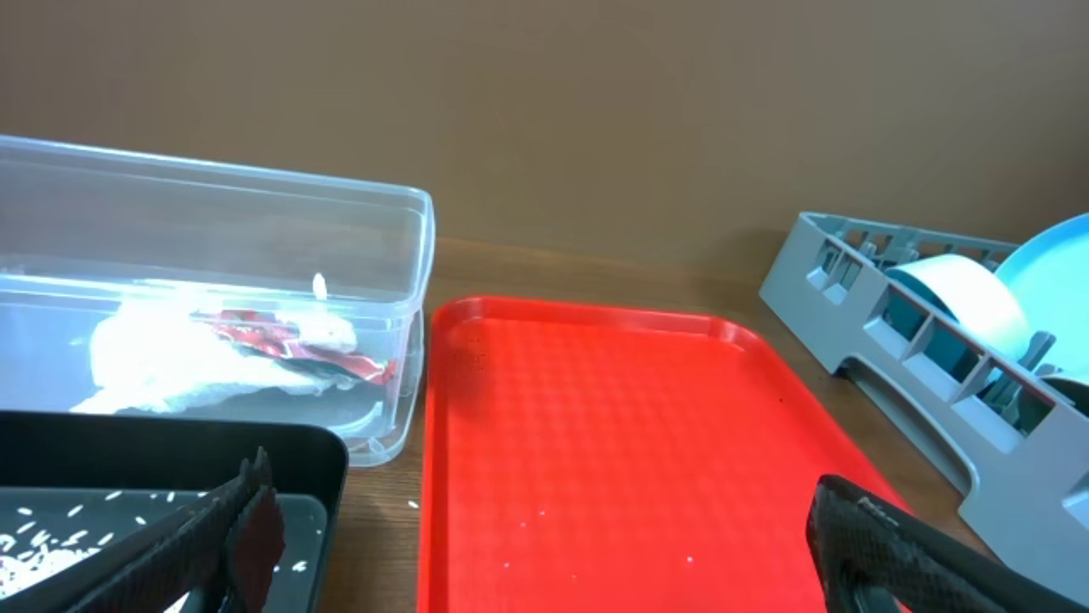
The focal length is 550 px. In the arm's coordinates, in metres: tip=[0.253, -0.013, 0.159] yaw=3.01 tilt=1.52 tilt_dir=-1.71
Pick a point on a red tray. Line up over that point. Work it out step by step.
Red tray: pixel (637, 441)
Going straight down, the gripper lands: below the image
Error right in the image ≈ 0.096 m
Error up in the image ≈ 0.215 m
Image right, in the arm's axes = (cos(yaw), sin(yaw)) = (cos(3.01), sin(3.01)) = (-0.991, 0.131)
Image up, in the arm's axes = (-sin(yaw), cos(yaw)) = (-0.131, -0.991)
Move = error right × image right + error up × image up = 0.096 × (-0.991, 0.131) + 0.215 × (-0.131, -0.991) = (-0.123, -0.200) m
Goal = tip + move = (0.253, -0.013) + (-0.123, -0.200) = (0.130, -0.213) m
Length of the move = √((-0.123)² + (-0.200)²) = 0.235 m
Lined up already (within 0.02 m)? 0.235 ≥ 0.02, so no
